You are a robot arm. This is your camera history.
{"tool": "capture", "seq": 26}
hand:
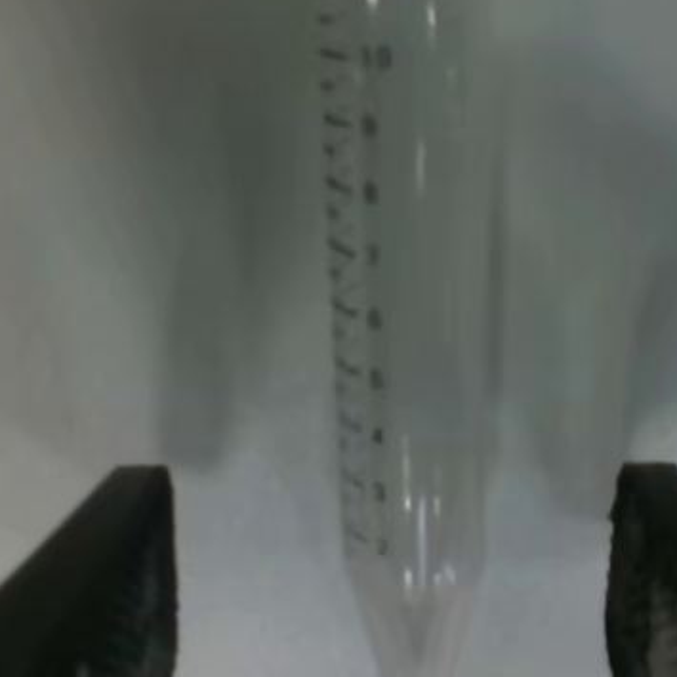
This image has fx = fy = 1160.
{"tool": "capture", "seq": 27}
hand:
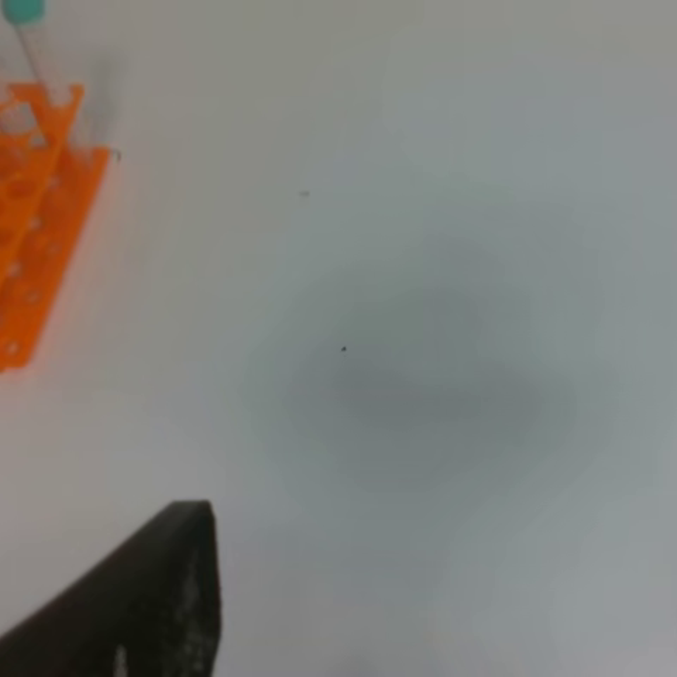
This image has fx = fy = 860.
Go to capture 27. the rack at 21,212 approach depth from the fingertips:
351mm
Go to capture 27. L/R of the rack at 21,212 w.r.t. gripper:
left
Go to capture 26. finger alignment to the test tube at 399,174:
right: 3mm, then up: 32mm
